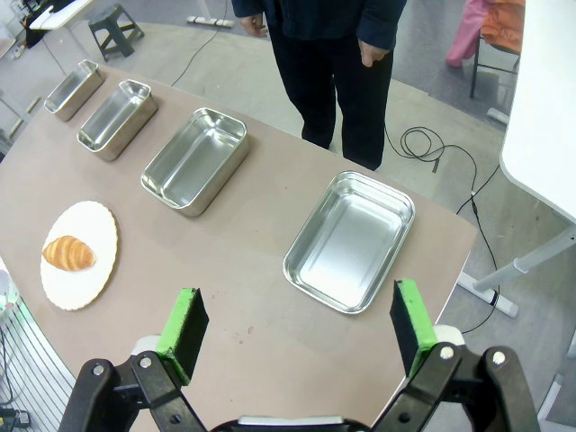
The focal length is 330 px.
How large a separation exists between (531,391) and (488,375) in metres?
1.471

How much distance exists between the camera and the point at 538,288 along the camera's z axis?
44.07 inches

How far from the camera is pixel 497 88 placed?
157.5 cm

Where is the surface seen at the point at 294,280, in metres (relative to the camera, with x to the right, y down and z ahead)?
(0.009, 0.081, 0.449)

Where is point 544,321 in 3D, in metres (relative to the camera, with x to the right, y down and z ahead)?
(1.118, 0.435, 1.058)

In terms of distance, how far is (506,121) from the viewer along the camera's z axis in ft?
4.771

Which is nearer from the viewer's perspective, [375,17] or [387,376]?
[387,376]

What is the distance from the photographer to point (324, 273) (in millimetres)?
464

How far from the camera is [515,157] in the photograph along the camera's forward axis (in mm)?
489

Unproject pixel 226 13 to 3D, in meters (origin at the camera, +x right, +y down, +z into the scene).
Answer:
(-0.501, -1.685, 2.206)

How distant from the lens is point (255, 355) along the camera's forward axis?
43.3cm

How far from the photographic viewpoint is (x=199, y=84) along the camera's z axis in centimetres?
194.8

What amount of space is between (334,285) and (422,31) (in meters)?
2.160

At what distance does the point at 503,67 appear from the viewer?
1598 mm

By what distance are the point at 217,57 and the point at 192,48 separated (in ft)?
0.945

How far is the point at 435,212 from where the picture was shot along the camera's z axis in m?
0.467

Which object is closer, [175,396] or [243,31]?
[175,396]

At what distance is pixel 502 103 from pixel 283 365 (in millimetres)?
1910

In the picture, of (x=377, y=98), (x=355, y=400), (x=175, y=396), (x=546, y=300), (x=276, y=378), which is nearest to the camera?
(x=175, y=396)

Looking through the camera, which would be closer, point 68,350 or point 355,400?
point 355,400

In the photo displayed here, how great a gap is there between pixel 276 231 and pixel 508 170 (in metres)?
0.427

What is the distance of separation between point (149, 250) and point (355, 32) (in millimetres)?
671

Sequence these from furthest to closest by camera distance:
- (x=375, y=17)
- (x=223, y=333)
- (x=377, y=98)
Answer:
(x=377, y=98) → (x=375, y=17) → (x=223, y=333)
